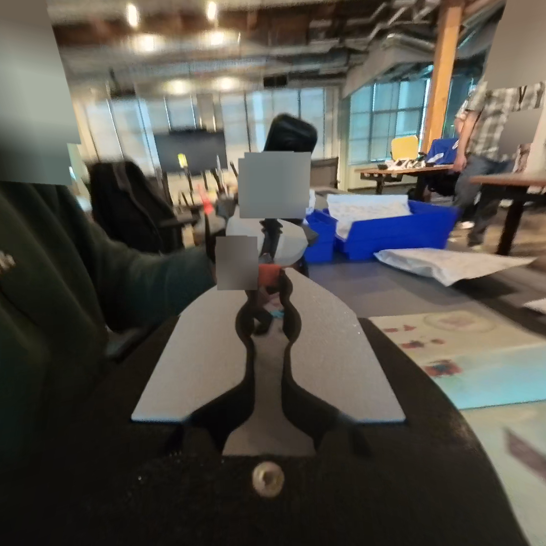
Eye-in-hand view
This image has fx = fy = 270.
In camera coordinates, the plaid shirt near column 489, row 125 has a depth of 241 centimeters.
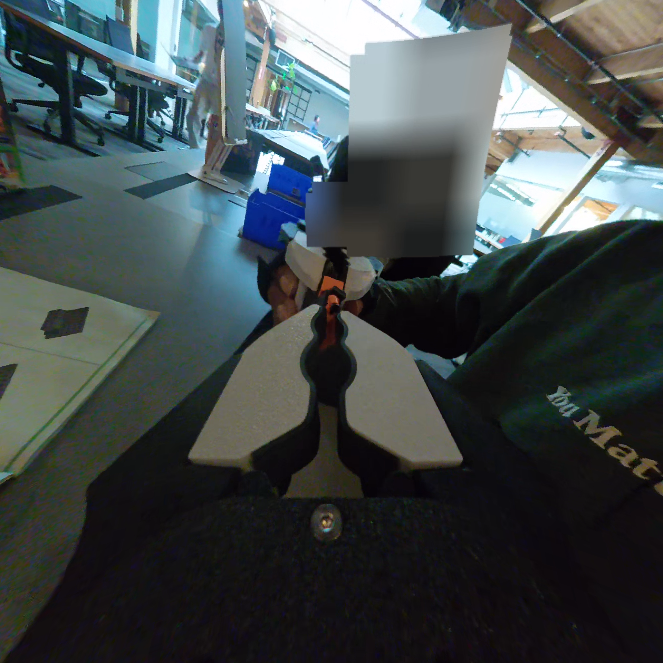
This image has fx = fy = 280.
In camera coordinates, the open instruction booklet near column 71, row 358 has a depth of 25 centimeters.
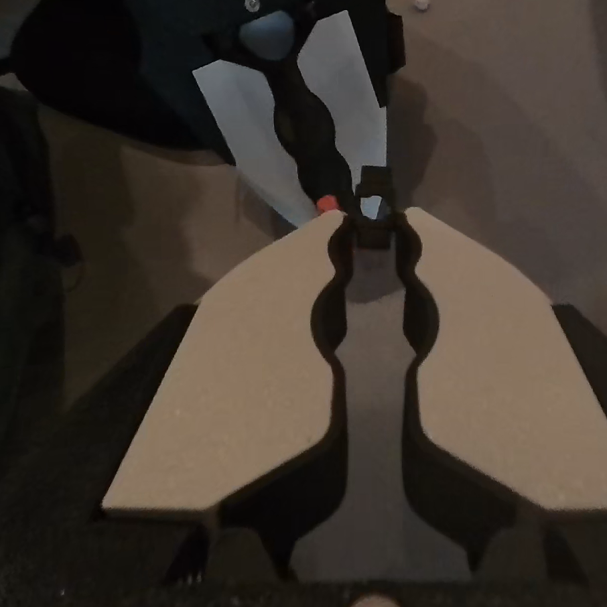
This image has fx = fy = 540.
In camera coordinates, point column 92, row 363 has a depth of 28 centimeters.
